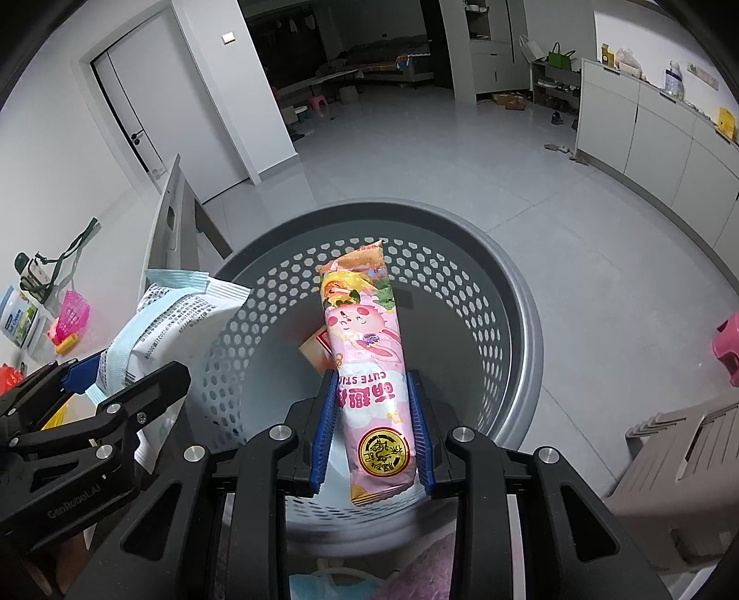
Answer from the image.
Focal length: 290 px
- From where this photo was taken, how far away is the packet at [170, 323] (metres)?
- About 0.111 m.
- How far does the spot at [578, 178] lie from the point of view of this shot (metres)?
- About 1.325 m.
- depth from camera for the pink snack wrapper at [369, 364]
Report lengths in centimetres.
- About 11.2 cm.
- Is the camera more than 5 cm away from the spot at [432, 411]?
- Yep.
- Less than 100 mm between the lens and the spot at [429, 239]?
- Nope.
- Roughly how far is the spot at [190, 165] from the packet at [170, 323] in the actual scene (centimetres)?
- About 263.2 cm.
